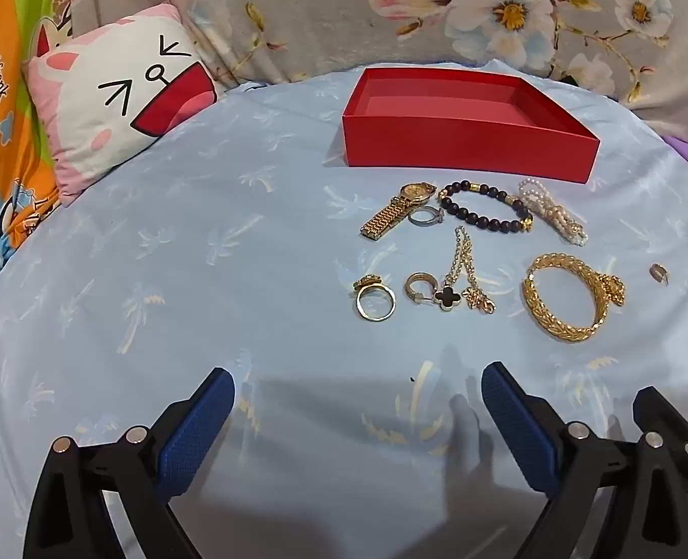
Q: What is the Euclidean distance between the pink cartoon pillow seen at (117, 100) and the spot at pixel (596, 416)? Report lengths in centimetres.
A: 64.6
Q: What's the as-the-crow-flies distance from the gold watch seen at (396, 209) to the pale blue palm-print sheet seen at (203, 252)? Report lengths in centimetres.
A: 14.0
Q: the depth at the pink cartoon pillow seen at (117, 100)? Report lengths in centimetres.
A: 34.1
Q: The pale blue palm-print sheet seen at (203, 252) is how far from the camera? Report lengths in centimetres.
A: 20.6
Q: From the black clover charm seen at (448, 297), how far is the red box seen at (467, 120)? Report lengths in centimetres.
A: 15.6
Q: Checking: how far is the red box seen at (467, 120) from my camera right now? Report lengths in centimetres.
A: 21.4
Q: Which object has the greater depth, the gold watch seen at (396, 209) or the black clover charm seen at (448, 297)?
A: gold watch
